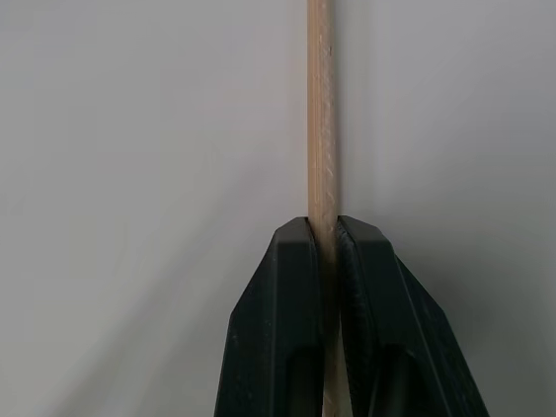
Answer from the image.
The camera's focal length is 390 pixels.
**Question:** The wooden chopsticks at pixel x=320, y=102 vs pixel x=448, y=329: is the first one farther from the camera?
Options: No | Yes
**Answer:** Yes

